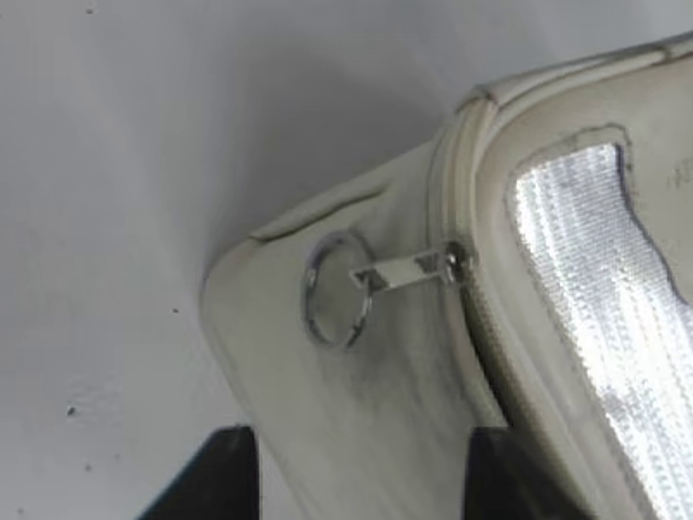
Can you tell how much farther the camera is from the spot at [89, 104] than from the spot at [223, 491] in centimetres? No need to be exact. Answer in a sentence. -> The spot at [89, 104] sits 20cm further back.
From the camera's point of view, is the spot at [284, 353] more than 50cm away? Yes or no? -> no
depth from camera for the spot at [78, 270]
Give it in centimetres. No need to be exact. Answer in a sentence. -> It's roughly 28cm from the lens.
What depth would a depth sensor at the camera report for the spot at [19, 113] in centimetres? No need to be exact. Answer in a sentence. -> I'd estimate 28cm.
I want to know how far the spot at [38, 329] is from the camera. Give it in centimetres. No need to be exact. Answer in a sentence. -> It's 27cm away.
